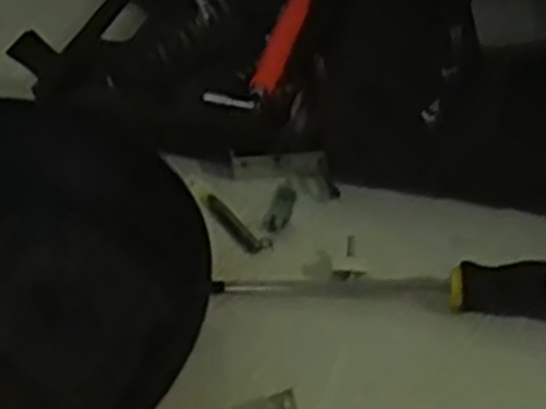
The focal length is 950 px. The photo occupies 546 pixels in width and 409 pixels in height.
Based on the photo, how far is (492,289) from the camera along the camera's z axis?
438mm

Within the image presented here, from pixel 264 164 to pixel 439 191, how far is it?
97mm

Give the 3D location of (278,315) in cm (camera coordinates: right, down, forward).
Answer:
(0.3, 5.3, 45.5)

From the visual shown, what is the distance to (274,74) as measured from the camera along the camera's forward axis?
1.795 ft

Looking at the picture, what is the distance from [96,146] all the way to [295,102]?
0.397ft

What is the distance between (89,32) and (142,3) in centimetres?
5.8

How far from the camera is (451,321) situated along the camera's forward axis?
44.4 centimetres

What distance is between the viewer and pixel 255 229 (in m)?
0.49

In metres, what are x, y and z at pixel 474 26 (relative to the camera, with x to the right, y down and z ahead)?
(0.131, -0.116, 0.614)

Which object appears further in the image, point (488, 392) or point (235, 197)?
point (235, 197)

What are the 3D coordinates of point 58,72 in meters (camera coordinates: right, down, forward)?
(-0.125, -0.077, 0.553)

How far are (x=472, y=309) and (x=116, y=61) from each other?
26.6cm

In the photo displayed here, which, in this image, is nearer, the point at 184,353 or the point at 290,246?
the point at 184,353

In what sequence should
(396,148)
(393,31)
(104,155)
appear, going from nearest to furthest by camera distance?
(104,155), (396,148), (393,31)

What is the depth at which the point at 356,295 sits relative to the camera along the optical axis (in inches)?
17.69

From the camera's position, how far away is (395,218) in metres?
0.49

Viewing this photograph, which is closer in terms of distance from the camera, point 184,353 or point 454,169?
point 184,353

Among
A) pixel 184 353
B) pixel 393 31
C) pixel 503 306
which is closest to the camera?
pixel 184 353

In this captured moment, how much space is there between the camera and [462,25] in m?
0.62

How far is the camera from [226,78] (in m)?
0.56

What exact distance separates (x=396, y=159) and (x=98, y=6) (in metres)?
0.24

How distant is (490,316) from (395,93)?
0.17 meters

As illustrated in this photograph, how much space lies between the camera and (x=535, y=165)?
0.51m
